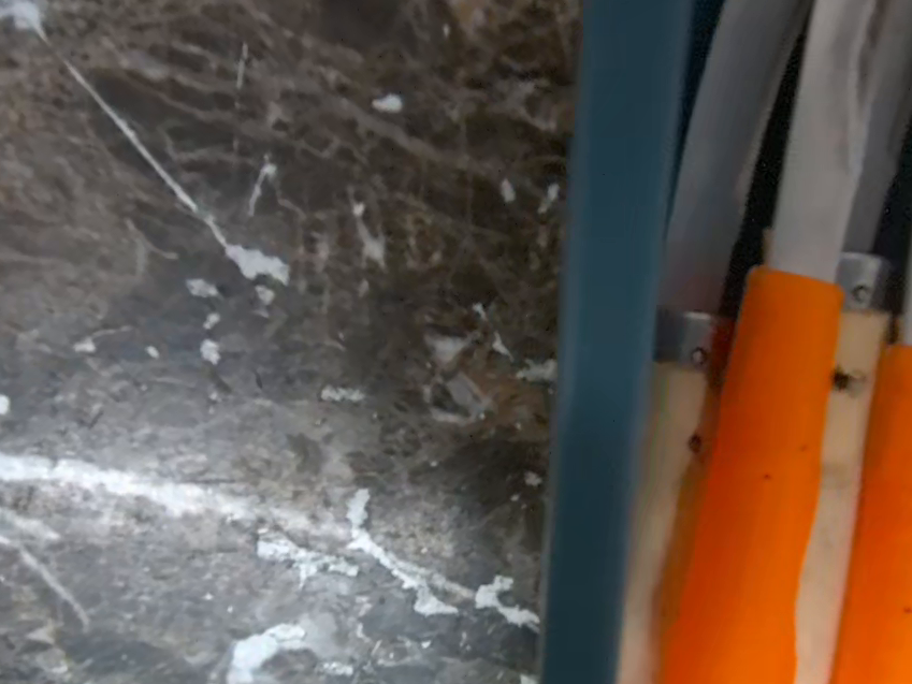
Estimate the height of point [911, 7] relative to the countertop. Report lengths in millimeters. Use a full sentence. Relative to the countertop, the height of point [911, 7] is 18 millimeters.
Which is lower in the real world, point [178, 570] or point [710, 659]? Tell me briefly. The one that's lower is point [178, 570].
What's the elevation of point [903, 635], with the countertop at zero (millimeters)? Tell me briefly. Point [903, 635] is 39 millimeters above the countertop.
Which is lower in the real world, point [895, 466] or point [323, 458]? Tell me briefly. Of point [895, 466] and point [323, 458], point [323, 458] is lower.
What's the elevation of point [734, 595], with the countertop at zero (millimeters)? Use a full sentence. Relative to the countertop, the height of point [734, 595] is 41 millimeters.
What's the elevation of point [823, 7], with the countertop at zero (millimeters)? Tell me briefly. Point [823, 7] is 18 millimeters above the countertop.
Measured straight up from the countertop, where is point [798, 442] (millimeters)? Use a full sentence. Relative to the countertop, the height of point [798, 442] is 35 millimeters.
